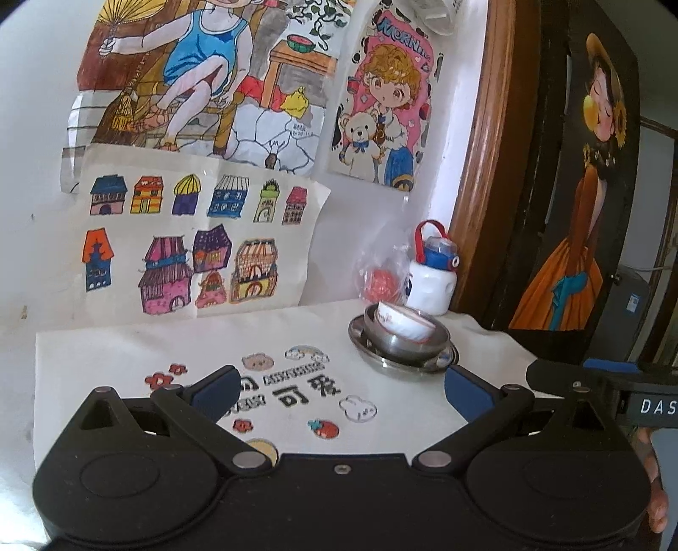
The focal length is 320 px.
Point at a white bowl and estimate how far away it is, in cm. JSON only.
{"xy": [398, 320], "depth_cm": 40.6}
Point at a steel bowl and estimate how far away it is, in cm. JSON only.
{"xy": [398, 349], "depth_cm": 39.8}
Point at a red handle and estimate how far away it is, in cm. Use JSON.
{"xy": [420, 257], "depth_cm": 62.9}
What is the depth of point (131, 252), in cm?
33.8
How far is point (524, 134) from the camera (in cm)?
64.9
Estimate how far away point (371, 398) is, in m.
0.357
